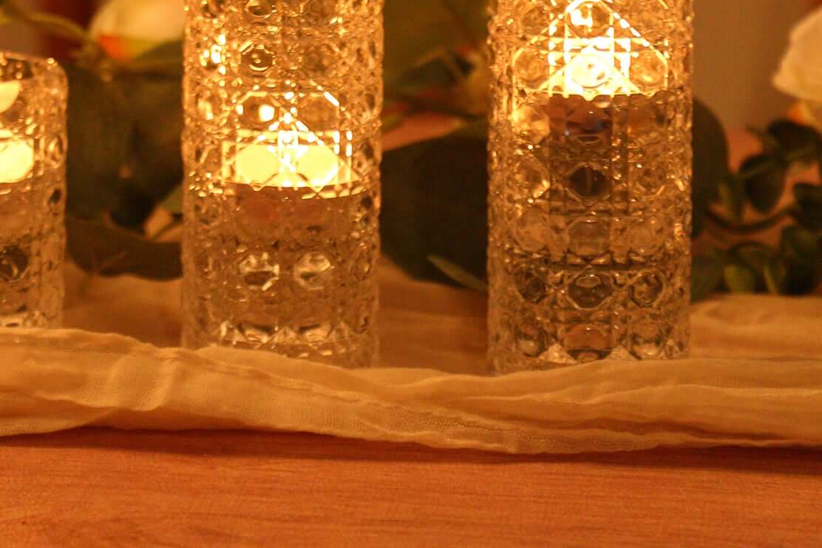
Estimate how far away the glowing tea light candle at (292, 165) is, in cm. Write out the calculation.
Opposite edges: (231, 164), (352, 170)
Real size ≈ 3.5 cm
Size in the image = √((352 − 231)² + (170 − 164)²) = 121 px
Focal length ≈ 3950 px
Distance from the camera = focal length × real size ÷ size in the image = 3950 × 3.5 ÷ 121 = 114.3 cm
